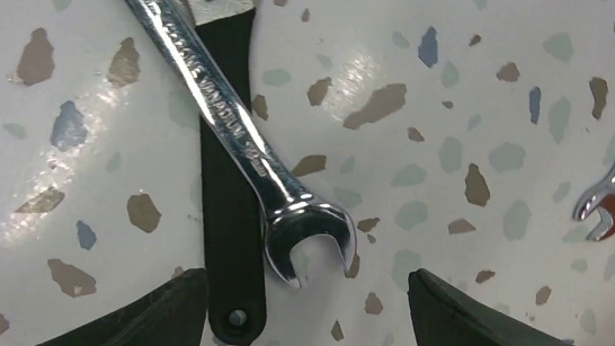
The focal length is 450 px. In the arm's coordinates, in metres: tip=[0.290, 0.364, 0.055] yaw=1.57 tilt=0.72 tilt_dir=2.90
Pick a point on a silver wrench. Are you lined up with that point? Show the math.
Silver wrench: pixel (296, 214)
Spot straight below the gripper: (288, 252)
Error right in the picture ≈ 0.004 m
Error up in the picture ≈ 0.016 m
Picture right, in the arm's axes = (cos(yaw), sin(yaw)) = (cos(1.57), sin(1.57)) = (0.001, 1.000)
Picture up, in the arm's axes = (-sin(yaw), cos(yaw)) = (-1.000, 0.001)
Move = error right × picture right + error up × picture up = 0.004 × (0.001, 1.000) + 0.016 × (-1.000, 0.001) = (-0.016, 0.004) m
Goal = tip + move = (0.290, 0.364) + (-0.016, 0.004) = (0.274, 0.368) m
Length of the move = √((-0.016)² + 0.004²) = 0.016 m
Lined up (within 0.02 m)? 0.016 < 0.02, so yes
